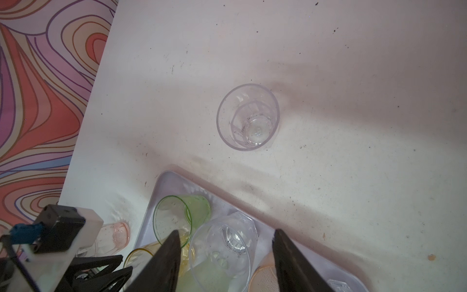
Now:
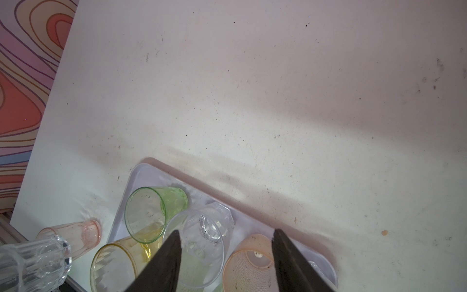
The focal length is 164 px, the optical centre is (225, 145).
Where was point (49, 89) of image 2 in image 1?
[86, 100]
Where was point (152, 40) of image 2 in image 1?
[177, 53]
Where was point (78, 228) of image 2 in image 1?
[110, 230]
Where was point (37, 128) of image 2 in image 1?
[76, 135]
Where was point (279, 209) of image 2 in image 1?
[306, 223]
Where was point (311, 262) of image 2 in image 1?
[342, 283]
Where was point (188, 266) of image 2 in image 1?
[213, 277]
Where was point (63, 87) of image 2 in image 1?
[98, 98]
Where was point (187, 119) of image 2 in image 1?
[210, 128]
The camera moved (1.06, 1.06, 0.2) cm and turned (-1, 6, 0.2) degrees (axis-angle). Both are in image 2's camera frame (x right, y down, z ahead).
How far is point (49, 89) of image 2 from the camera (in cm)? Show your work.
Same point in image 1: (86, 100)
Lens distortion: small
With the camera's turn undone = (86, 100) rotated by (1, -6, -0.2) degrees = (52, 93)
Parallax in y = 93 - 89 = 4 px, too small to triangulate
Depth by eye ~ 49.4 cm
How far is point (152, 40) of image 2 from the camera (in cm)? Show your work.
Same point in image 1: (177, 53)
Lens distortion: small, but non-square pixels can throw off triangulation
Depth by eye ~ 37.9 cm
